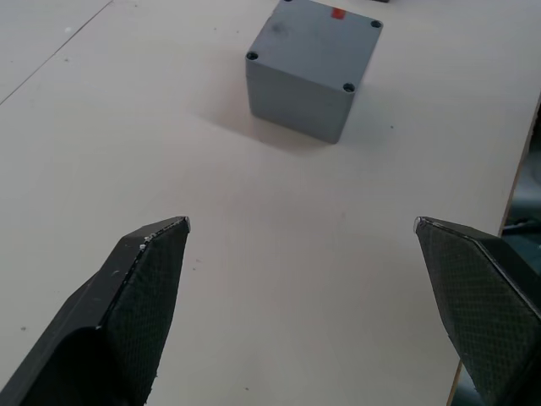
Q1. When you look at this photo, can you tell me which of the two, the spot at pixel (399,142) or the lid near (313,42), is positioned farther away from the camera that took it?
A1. spot at pixel (399,142)

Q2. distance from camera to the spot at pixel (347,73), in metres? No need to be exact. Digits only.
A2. 0.21

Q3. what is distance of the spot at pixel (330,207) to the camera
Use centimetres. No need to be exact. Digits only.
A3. 23

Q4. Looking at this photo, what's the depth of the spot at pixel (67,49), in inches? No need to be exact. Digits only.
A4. 11

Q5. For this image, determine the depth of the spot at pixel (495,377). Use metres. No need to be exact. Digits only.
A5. 0.07

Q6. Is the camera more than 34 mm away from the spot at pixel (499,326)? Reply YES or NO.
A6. YES

